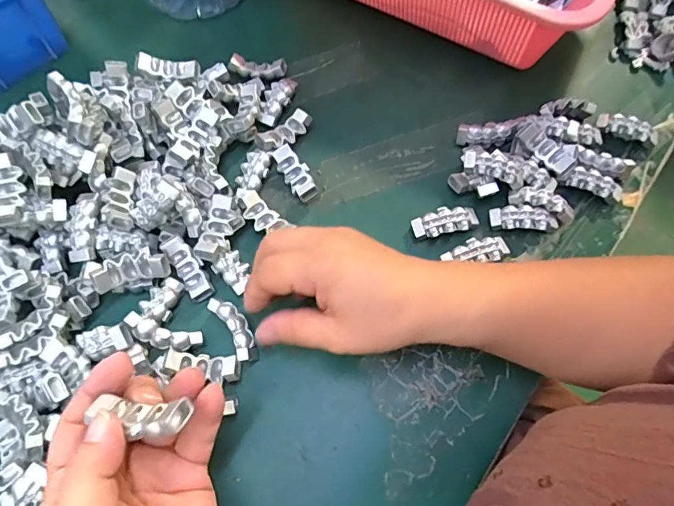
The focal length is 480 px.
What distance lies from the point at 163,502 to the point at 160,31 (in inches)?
15.39

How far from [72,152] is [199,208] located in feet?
0.288

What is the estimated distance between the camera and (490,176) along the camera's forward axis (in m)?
0.350

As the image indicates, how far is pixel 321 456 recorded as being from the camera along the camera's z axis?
0.290 meters

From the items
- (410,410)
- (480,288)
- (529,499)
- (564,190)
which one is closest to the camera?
(529,499)

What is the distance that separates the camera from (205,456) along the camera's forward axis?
241 millimetres

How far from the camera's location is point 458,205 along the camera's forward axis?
0.359 metres

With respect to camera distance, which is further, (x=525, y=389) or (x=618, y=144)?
(x=618, y=144)

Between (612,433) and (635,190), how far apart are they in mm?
239

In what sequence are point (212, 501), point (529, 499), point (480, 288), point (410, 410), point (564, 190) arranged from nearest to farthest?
point (529, 499) < point (212, 501) < point (480, 288) < point (410, 410) < point (564, 190)

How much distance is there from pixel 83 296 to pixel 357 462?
206 mm

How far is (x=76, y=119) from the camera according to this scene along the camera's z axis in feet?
1.045

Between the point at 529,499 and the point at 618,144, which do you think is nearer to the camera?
the point at 529,499

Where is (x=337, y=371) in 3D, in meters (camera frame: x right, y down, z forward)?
(0.000, 0.077, 0.310)

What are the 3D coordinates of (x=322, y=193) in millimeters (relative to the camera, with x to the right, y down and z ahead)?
(-11, -46, 366)

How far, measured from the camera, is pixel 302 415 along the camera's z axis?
0.298 metres

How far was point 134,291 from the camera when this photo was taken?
12.80 inches

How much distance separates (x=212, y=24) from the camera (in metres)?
0.438

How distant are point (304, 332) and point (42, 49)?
338 mm

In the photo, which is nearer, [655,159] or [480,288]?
[480,288]

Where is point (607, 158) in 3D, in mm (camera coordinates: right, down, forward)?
(205, -71, 363)

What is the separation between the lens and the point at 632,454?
0.190 metres

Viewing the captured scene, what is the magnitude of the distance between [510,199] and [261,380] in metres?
0.221
